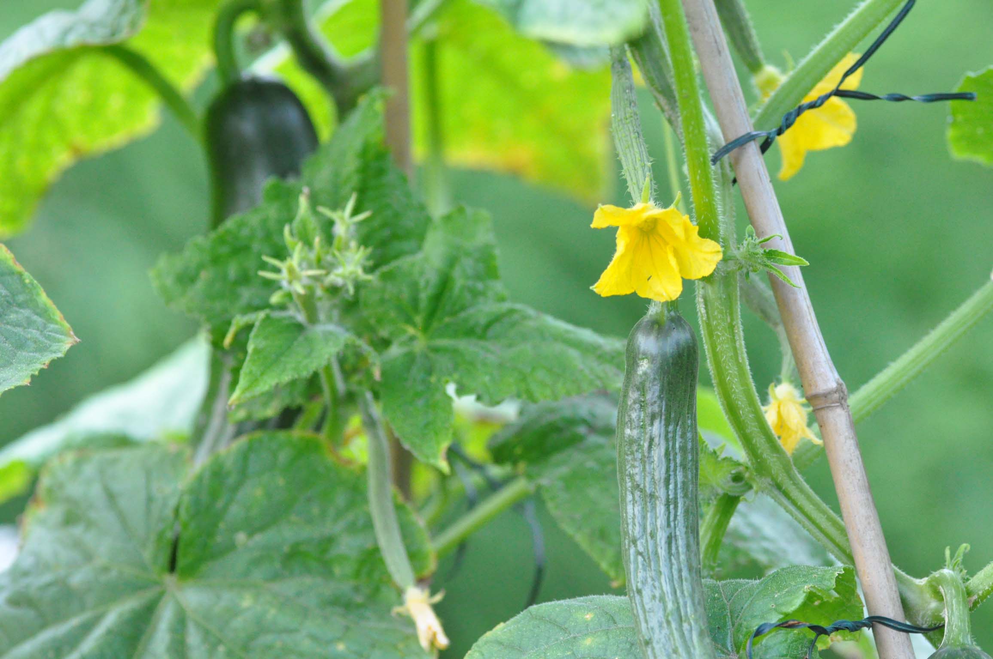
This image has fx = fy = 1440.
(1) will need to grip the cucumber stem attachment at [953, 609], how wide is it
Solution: 0.8 centimeters
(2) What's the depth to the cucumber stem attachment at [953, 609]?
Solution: I'd say 50.0 centimeters.
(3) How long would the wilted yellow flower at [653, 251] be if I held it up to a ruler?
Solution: It measures roughly 4.6 centimeters.
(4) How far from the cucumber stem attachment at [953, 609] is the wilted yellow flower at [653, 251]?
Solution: Close to 16.1 centimeters.
